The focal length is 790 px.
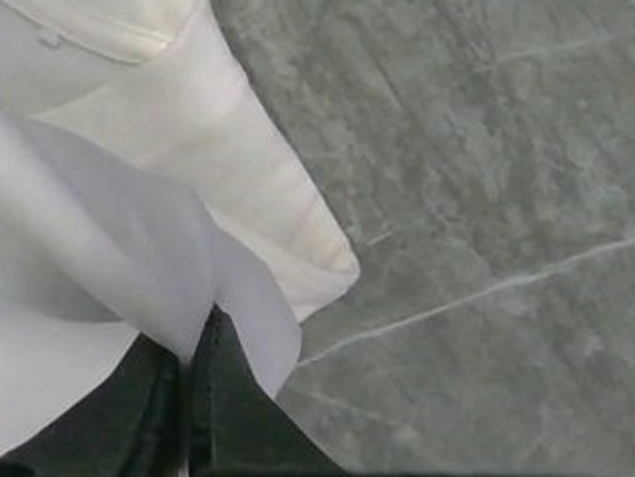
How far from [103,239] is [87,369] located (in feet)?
0.18

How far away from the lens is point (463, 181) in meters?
0.27

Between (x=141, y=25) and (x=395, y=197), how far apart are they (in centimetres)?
9.9

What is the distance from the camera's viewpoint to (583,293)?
0.982 feet

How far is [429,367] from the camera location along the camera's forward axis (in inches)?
11.08

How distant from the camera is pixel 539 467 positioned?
311mm

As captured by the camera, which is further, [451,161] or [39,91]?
[451,161]

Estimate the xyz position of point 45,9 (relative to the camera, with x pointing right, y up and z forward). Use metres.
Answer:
(-0.073, 0.061, 0.202)

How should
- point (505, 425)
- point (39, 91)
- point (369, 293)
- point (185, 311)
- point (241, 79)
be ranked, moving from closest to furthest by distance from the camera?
point (185, 311) < point (39, 91) < point (241, 79) < point (369, 293) < point (505, 425)

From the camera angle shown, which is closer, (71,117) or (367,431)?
(71,117)

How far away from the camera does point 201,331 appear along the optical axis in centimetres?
12.9

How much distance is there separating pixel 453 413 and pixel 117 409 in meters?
0.21

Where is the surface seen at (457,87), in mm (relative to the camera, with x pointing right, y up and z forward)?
(44, 49, 260)

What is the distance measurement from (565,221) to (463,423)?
0.264ft

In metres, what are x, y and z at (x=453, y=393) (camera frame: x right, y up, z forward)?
(0.047, -0.055, 0.288)

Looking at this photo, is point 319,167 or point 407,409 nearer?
point 319,167

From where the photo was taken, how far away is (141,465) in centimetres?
7.8

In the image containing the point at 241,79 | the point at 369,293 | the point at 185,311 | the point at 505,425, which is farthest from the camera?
the point at 505,425

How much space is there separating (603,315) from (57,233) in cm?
21.7

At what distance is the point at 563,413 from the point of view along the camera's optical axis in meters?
0.31

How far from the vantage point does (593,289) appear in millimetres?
301

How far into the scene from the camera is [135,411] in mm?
92

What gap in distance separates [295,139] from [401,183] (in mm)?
40
